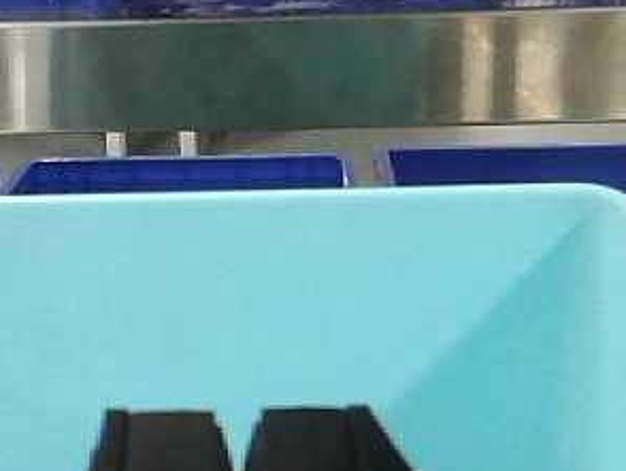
The camera is separated from the pale-blue tub near column 192, row 333 by 12.9 in.
Comparing pixel column 9, row 24 and pixel column 186, row 265, the more distant object is pixel column 9, row 24.
The depth of pixel column 88, row 310 is 12.8 in.
The straight-line distance between pixel column 9, row 24 and the pale-blue tub near column 192, row 333 is 10.5 in.
Along the camera's viewing axis, pixel column 588, row 455 is 12.9 in out.
In this image, the depth of pixel column 550, row 433 is roughly 13.5 in.
The range from the camera to pixel column 624, row 384 is 11.6 in.
Pixel column 567, row 440 appears at a camera distance of 13.4 in.
